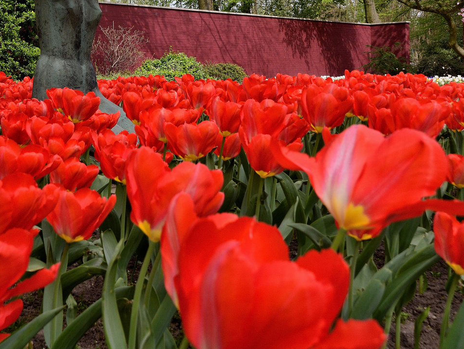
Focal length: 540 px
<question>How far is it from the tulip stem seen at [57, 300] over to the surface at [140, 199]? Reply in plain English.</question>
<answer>The surface at [140, 199] lies at a distance from the tulip stem seen at [57, 300] of about 18.4 centimeters.</answer>
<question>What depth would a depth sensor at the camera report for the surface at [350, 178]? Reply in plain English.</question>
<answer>Along the camera's viewing axis, the surface at [350, 178] is 64.6 centimeters out.</answer>
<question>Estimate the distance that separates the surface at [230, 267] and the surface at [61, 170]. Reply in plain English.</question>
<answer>Straight-line distance, the surface at [230, 267] to the surface at [61, 170]: 28.6 centimeters.</answer>
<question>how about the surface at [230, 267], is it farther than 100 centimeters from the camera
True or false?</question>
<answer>False.</answer>
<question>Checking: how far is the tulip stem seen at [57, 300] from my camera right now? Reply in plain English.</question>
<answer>Looking through the camera, the tulip stem seen at [57, 300] is about 71.7 centimeters away.</answer>
